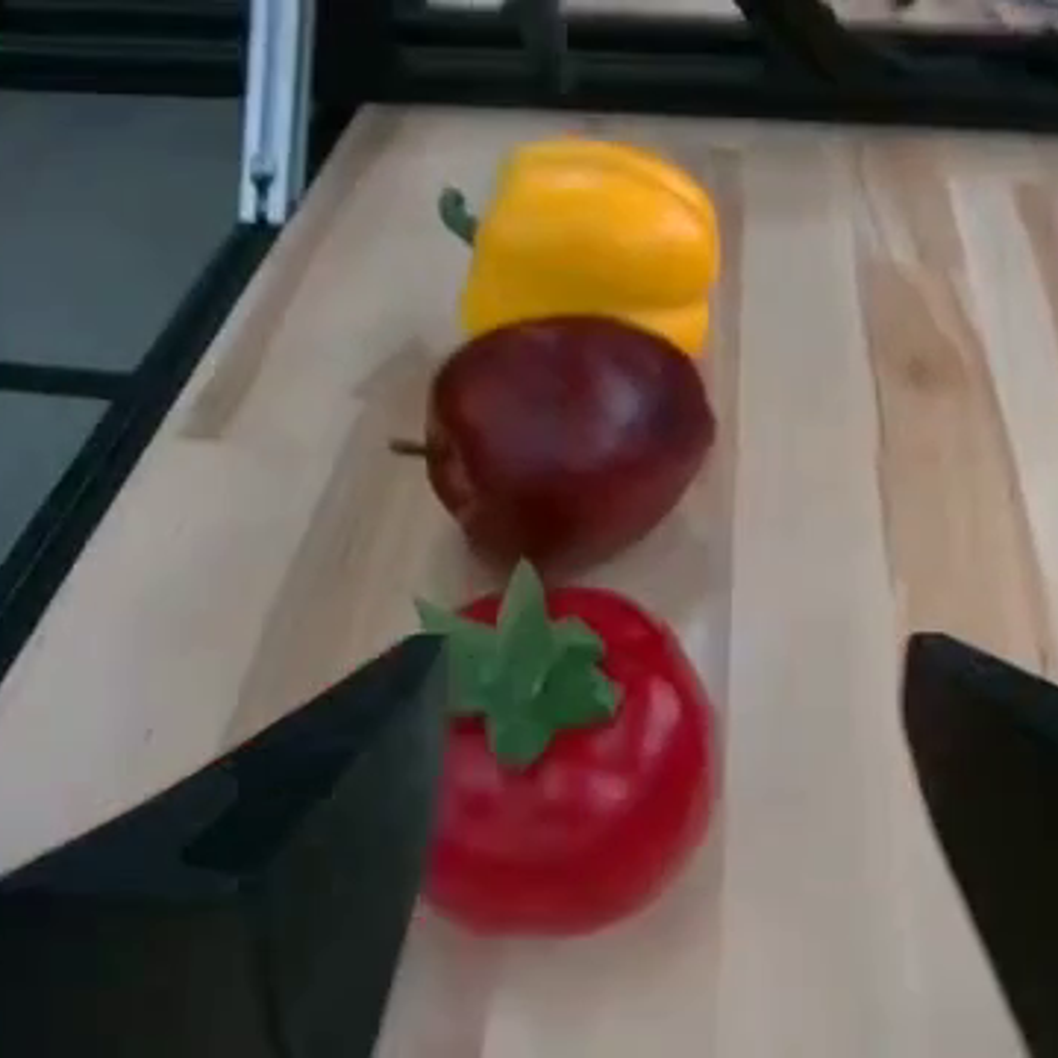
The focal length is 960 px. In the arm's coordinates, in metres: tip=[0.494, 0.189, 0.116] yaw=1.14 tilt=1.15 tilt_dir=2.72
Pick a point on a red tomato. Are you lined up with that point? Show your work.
Red tomato: at (565, 839)
Spot straight below the gripper: (675, 1027)
Error right in the picture ~ -0.019 m
Error up in the picture ~ 0.013 m
Picture right, in the arm's axes = (cos(yaw), sin(yaw)) = (cos(1.14), sin(1.14)) = (0.418, 0.909)
Picture up, in the arm's axes = (-sin(yaw), cos(yaw)) = (-0.909, 0.418)
Move = error right * picture right + error up * picture up = -0.019 * (0.418, 0.909) + 0.013 * (-0.909, 0.418) = (-0.020, -0.012) m
Target = tip + move = (0.494, 0.189) + (-0.020, -0.012) = (0.474, 0.177) m
Length of the move = sqrt((-0.020)**2 + (-0.012)**2) = 0.023 m
Lined up (within 0.02 m)? 0.023 >= 0.02, so no
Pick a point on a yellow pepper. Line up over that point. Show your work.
Yellow pepper: at (592, 239)
Spot straight below the gripper: (675, 1027)
Error right in the picture ~ -0.015 m
Error up in the picture ~ 0.187 m
Picture right, in the arm's axes = (cos(yaw), sin(yaw)) = (cos(1.14), sin(1.14)) = (0.418, 0.909)
Picture up, in the arm's axes = (-sin(yaw), cos(yaw)) = (-0.909, 0.418)
Move = error right * picture right + error up * picture up = -0.015 * (0.418, 0.909) + 0.187 * (-0.909, 0.418) = (-0.176, 0.065) m
Target = tip + move = (0.494, 0.189) + (-0.176, 0.065) = (0.318, 0.254) m
Length of the move = sqrt((-0.176)**2 + 0.065**2) = 0.188 m
Lined up to begin with (within 0.02 m)? 0.188 >= 0.02, so no
